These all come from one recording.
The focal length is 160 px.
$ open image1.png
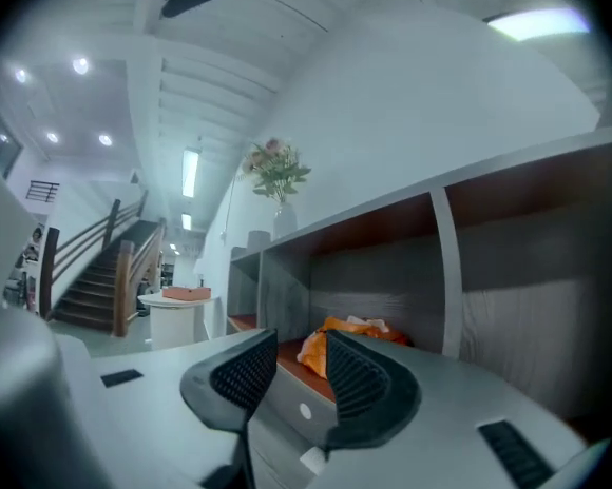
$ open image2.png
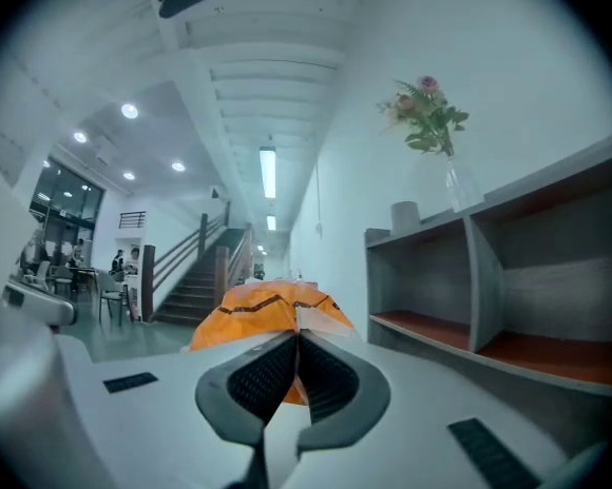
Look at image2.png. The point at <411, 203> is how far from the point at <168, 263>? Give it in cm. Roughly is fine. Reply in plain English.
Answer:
About 390 centimeters apart.
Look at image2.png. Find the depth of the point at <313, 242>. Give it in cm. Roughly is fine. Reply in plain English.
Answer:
Somewhere near 186 centimeters.
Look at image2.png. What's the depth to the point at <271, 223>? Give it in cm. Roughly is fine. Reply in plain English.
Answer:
409 centimeters or so.
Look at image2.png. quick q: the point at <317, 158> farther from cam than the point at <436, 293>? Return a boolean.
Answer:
True
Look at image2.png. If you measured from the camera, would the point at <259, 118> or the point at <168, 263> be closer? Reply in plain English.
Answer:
The closer one is the point at <259, 118>.
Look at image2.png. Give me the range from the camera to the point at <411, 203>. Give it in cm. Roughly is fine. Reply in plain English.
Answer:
It's about 38 centimeters away.
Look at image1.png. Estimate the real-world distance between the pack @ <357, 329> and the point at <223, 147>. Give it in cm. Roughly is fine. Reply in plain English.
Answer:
approx 248 centimeters
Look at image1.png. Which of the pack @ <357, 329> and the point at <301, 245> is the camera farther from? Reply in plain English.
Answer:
That would be the point at <301, 245>.
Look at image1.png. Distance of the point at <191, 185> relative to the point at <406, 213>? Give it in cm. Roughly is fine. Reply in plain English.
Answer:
About 274 centimeters apart.
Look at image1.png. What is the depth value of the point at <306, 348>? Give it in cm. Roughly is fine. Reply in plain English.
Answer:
It's about 23 centimeters away.
